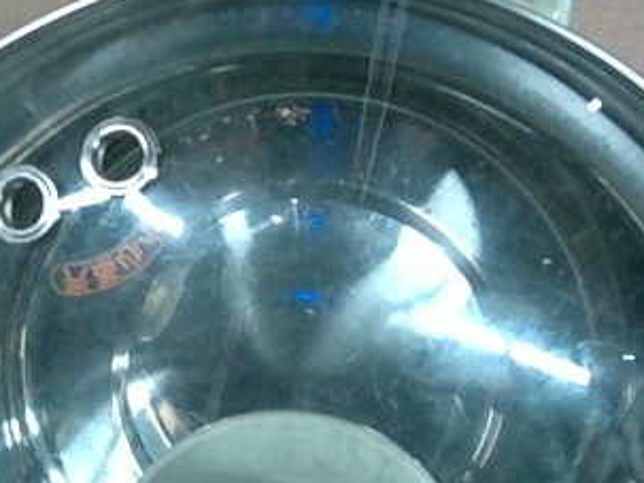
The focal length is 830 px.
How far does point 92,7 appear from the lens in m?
0.165

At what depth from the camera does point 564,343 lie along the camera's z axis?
18.7cm

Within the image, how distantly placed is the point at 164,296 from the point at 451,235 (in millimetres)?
68

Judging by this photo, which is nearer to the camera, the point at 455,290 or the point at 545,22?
the point at 545,22

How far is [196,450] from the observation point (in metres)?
0.153

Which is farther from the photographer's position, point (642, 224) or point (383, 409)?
point (383, 409)

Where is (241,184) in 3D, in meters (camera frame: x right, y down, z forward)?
(-0.018, -0.013, 0.187)

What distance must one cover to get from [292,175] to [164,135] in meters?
0.029

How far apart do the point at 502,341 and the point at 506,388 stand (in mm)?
11

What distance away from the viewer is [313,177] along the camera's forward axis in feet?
0.611

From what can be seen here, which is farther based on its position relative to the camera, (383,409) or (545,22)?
(383,409)

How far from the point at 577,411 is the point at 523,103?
2.87 inches

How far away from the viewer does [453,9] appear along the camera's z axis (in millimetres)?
163

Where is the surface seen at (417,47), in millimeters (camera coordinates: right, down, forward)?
(20, -39, 169)

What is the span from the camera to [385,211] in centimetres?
18.7

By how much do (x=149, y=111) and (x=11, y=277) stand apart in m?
0.049

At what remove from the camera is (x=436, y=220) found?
0.186 meters

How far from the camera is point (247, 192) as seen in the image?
0.617 feet

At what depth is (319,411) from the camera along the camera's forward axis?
0.631ft

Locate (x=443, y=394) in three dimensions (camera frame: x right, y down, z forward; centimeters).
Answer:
(2.9, 3.6, 19.3)
